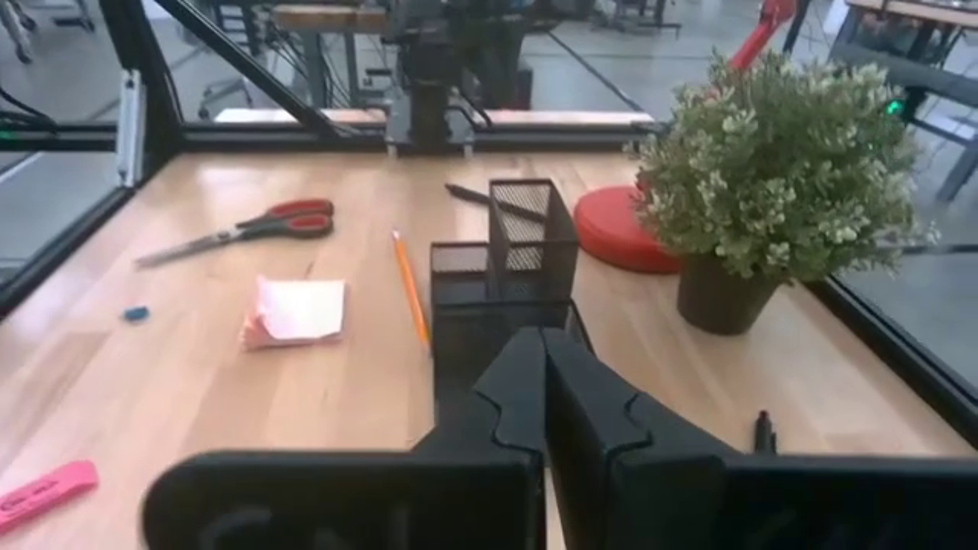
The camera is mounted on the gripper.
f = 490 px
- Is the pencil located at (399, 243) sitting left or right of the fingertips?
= left
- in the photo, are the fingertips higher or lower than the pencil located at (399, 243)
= lower
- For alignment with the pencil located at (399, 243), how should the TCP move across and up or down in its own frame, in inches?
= left: 4.0, down: 3.7
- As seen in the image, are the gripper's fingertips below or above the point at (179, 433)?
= above
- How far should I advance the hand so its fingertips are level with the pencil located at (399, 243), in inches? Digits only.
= 15.3
